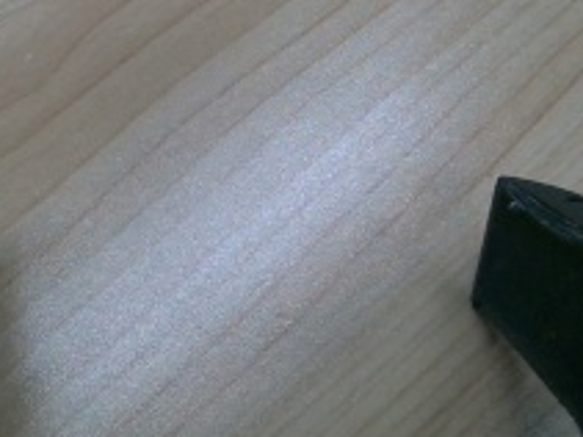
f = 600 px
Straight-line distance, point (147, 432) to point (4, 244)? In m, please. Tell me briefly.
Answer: approx 0.041 m
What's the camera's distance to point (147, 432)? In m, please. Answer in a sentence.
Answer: The camera is 0.090 m from point (147, 432).
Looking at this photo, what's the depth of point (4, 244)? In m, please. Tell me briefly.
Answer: Maybe 0.098 m.
